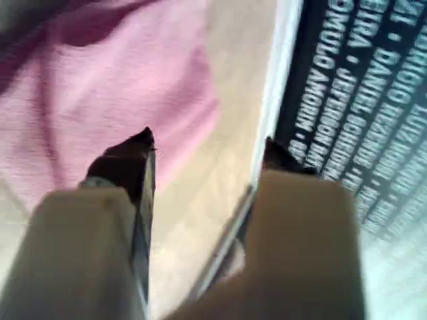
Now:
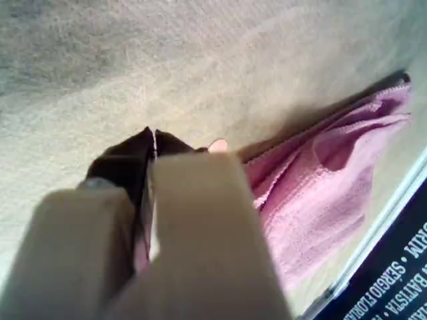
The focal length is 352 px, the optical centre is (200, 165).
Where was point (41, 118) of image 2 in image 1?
out of view
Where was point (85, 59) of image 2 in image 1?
out of view
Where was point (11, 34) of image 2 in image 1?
out of view
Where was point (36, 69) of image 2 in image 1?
out of view
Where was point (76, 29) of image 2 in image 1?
out of view
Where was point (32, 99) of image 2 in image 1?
out of view
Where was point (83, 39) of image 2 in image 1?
out of view
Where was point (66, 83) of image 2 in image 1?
out of view
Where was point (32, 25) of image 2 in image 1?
out of view
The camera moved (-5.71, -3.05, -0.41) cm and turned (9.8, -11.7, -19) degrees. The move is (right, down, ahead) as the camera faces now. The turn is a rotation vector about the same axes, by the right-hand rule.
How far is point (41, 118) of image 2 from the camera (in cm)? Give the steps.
In image 1: out of view, so can't triangulate
Depth by eye: about 7.8 cm
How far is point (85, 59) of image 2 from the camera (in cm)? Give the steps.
In image 1: out of view, so can't triangulate
Depth by eye: about 7.7 cm
